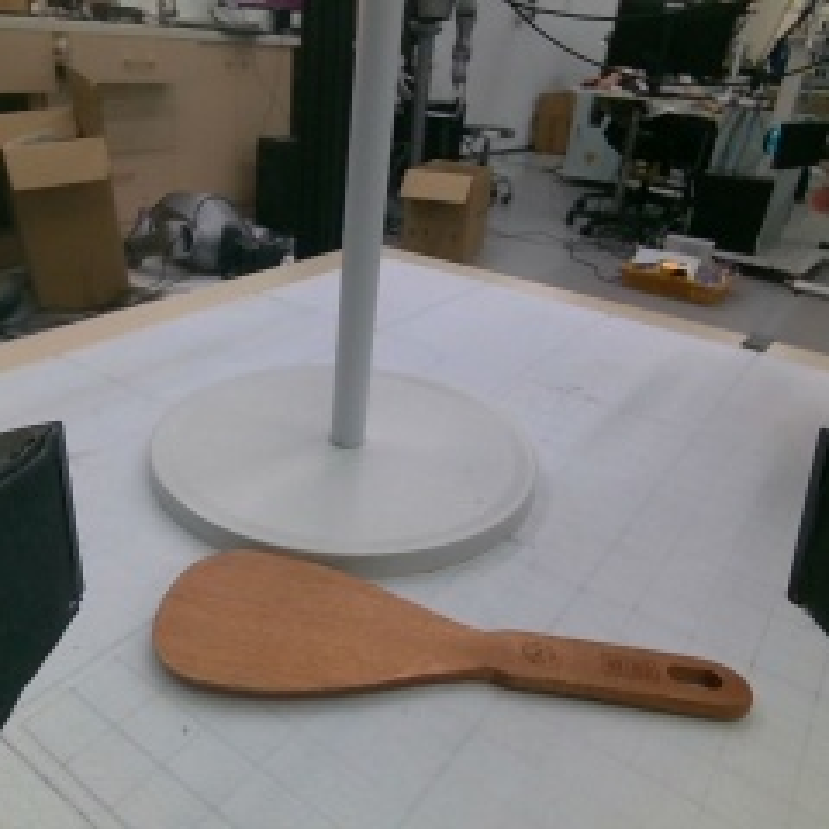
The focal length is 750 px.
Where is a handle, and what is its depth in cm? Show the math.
Pixel: (540, 664)
Edges: (489, 655), (751, 695)
Span in the image = √((751 - 489)² + (695 - 655)²) = 265 px
True span ≈ 9.5 cm
Depth = focal length · true span / span in the image = 750 · 9.5 / 265 = 26.9 cm
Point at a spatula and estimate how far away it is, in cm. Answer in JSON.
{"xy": [274, 626], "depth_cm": 28.4}
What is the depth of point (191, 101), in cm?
314.4
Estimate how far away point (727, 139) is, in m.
3.587
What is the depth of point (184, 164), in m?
3.223
